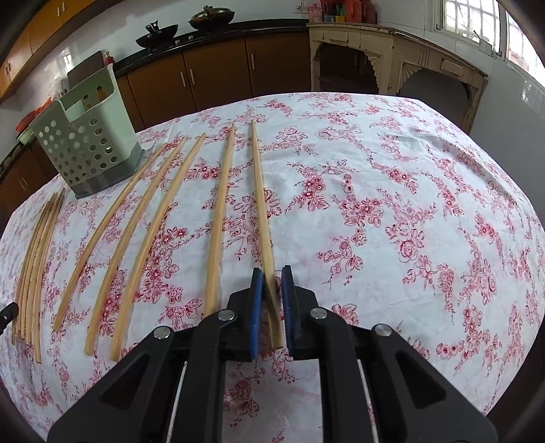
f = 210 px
i need the depth for the cream wooden sideboard seen at (391, 60)
(in millimeters)

roughly 458mm

From the camera, how far is the spot at (106, 288), in millimeters?

roughly 126mm

whats closer to the camera the spot at (374, 273) or the spot at (97, 199)

the spot at (374, 273)

For this image, is the spot at (362, 251) less than 90mm away from the camera? (Y/N)

N

is the spot at (337, 62) more distant from the lens than the spot at (368, 324)
(Y/N)

Y

Find the distance between the spot at (211, 117) and the camera. (in millimeters)

roughly 287mm

